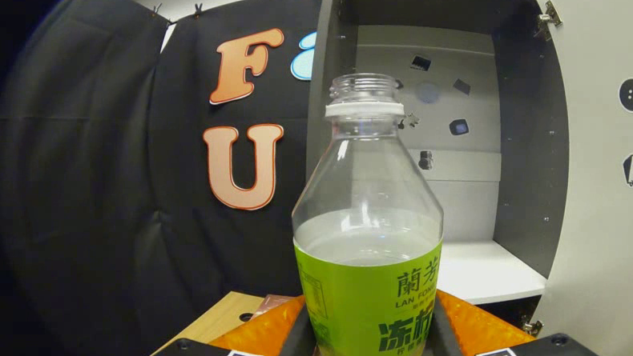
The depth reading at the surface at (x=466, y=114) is 49.5 cm.
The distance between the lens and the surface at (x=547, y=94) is 27.0 cm.
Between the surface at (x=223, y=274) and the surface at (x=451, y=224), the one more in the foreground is the surface at (x=451, y=224).
